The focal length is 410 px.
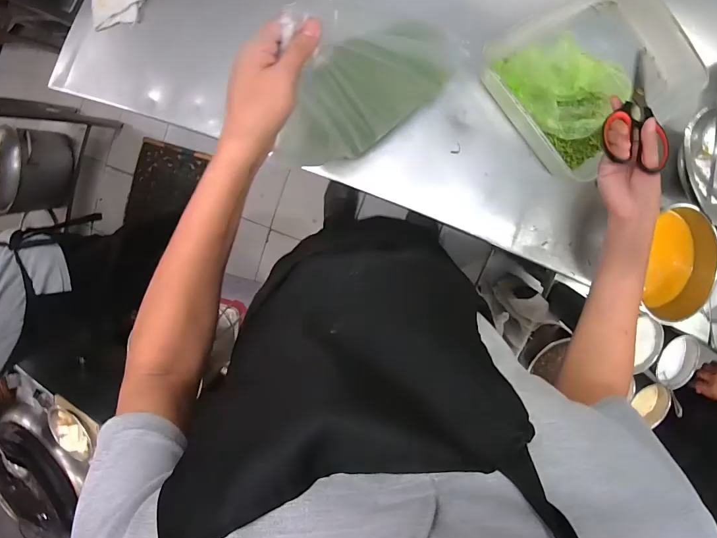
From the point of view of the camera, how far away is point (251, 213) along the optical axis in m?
1.51

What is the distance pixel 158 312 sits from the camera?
1.113 ft

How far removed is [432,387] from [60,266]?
34.47 inches

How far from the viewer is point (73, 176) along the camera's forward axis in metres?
1.35

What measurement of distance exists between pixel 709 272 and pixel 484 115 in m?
0.49

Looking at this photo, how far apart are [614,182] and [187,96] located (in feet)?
2.25

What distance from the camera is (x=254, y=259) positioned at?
5.234ft

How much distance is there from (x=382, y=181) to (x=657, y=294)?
550 mm

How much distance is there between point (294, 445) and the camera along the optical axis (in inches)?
7.51

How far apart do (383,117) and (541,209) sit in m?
0.31

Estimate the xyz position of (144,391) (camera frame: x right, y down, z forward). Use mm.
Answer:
(-211, 116, 343)

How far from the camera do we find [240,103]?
0.30 metres

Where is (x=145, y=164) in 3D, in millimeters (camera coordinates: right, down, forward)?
(-940, -450, 1553)

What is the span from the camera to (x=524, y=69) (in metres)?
0.51

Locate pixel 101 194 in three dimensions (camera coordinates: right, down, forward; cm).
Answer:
(-125.2, -35.2, 164.4)

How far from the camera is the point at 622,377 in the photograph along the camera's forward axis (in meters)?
0.39

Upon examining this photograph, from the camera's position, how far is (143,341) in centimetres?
34.0

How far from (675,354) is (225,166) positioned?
0.87 meters
